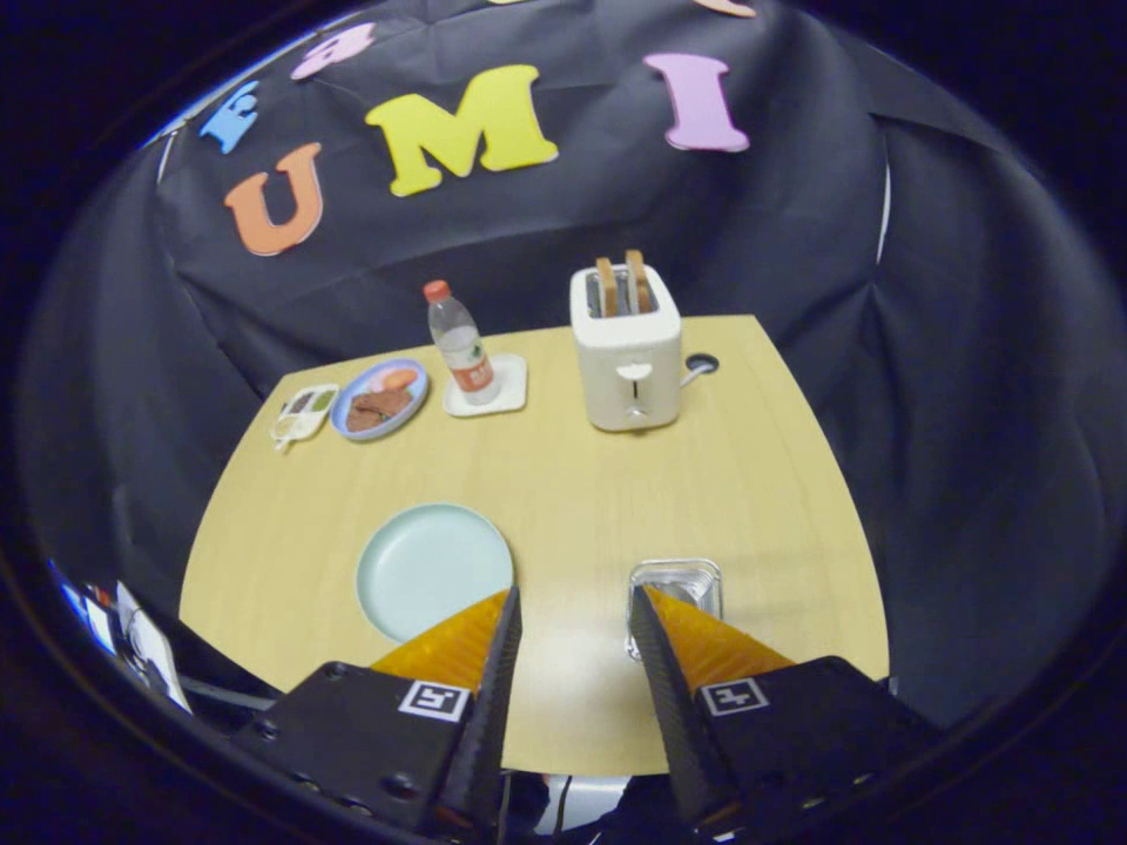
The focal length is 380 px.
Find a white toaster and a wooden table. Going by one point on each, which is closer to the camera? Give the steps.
White toaster: pixel (627, 352), depth ≈ 39.5 cm
Wooden table: pixel (567, 470), depth ≈ 48.0 cm
Compare the depths: 39.5 < 48.0
Closer: white toaster
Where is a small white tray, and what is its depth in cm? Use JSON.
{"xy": [305, 414], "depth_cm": 61.1}
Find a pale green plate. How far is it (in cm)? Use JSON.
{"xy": [432, 567], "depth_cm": 39.8}
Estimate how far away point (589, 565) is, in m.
0.386
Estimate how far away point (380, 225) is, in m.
0.598
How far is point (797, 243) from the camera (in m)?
0.609
